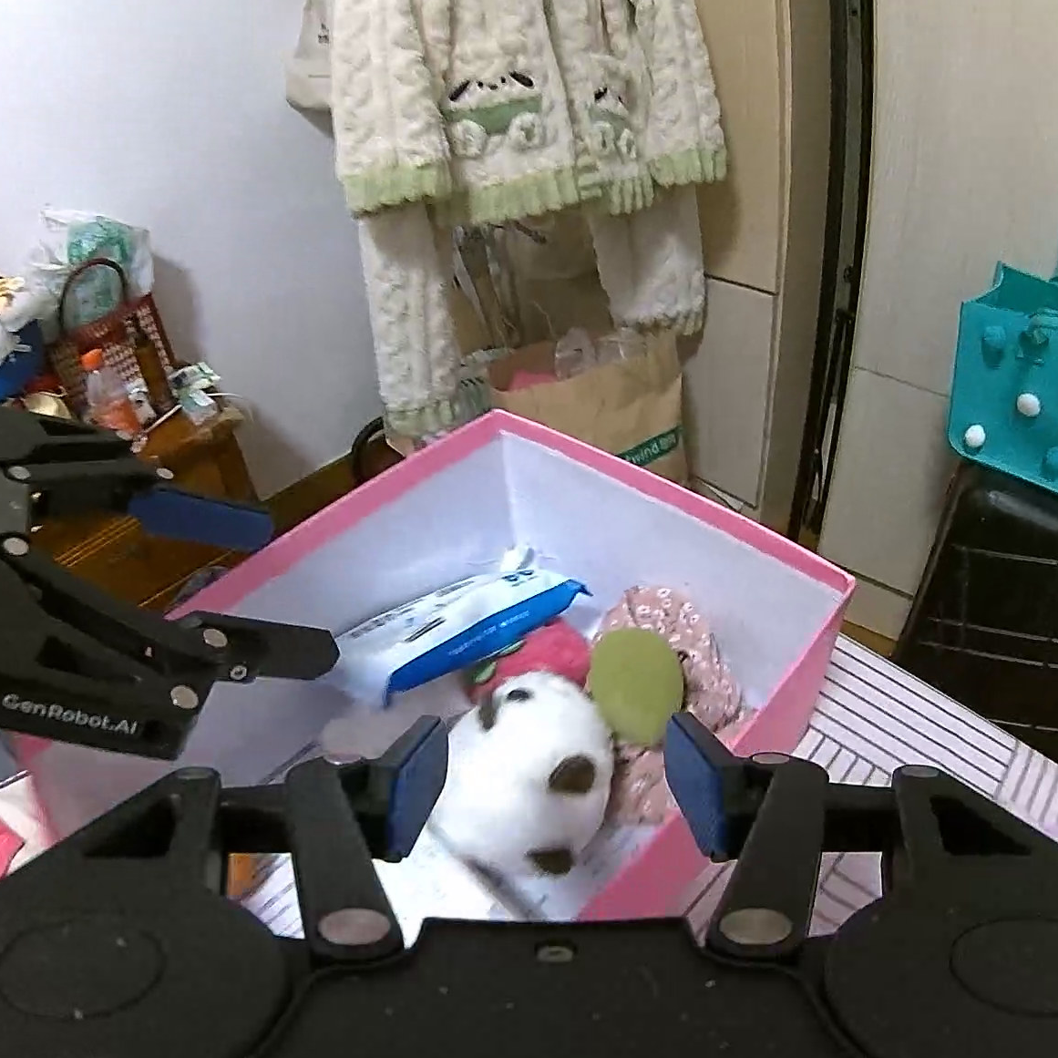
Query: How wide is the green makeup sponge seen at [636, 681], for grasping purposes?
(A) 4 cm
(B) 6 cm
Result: (A)
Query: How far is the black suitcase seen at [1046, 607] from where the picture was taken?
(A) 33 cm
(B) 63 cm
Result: (B)
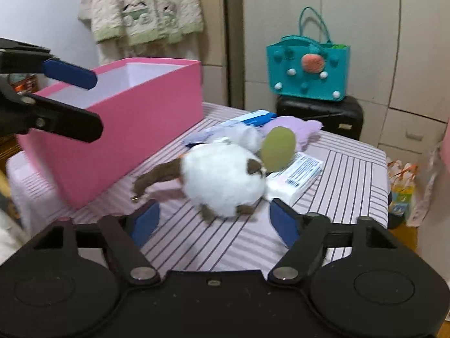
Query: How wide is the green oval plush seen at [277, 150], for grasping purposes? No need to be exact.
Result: 4 cm
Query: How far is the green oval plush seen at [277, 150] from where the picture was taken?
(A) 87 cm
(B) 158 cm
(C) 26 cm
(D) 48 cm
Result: (C)
